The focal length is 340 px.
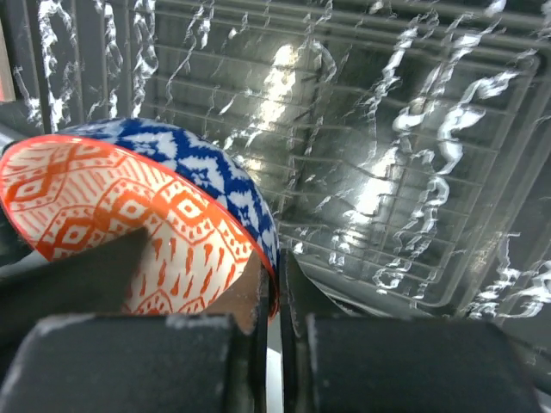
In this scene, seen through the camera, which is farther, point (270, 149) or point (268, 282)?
point (270, 149)

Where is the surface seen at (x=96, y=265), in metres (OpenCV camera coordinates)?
(-0.080, 0.024, 0.147)

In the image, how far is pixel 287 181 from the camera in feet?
1.208

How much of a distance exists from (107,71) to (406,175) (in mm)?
356

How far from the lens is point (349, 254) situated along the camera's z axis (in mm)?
376

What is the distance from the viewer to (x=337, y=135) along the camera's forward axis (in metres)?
0.333

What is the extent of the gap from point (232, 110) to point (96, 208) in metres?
0.233

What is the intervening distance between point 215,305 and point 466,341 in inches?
2.53

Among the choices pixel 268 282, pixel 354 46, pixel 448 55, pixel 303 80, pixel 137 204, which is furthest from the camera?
pixel 303 80

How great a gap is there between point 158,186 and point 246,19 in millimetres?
245

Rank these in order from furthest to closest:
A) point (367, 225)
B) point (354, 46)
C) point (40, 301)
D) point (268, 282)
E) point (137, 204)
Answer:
point (367, 225) > point (354, 46) > point (137, 204) > point (40, 301) > point (268, 282)

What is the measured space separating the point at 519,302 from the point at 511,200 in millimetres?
110

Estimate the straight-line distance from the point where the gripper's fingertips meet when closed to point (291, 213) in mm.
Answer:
233

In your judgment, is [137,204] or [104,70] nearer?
[137,204]

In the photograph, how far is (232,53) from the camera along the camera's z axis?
1.105 feet

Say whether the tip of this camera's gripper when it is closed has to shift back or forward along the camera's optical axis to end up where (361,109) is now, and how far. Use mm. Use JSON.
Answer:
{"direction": "forward", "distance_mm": 168}

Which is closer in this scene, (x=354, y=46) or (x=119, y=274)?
(x=119, y=274)

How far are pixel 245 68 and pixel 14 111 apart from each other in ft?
1.172

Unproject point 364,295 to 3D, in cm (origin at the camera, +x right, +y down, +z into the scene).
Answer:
(9.9, 9.9, 39.0)

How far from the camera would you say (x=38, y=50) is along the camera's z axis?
0.412 m

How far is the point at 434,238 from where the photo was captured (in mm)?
339

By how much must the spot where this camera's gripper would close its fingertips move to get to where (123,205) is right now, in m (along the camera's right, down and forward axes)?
(-0.070, -0.022, 0.007)

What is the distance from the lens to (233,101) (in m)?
0.354

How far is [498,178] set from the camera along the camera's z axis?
300mm

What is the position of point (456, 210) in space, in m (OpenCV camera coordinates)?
(0.171, 0.000, 0.322)

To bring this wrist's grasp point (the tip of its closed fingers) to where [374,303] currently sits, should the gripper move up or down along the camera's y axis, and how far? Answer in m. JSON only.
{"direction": "down", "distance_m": 0.088}

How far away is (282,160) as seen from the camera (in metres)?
0.361
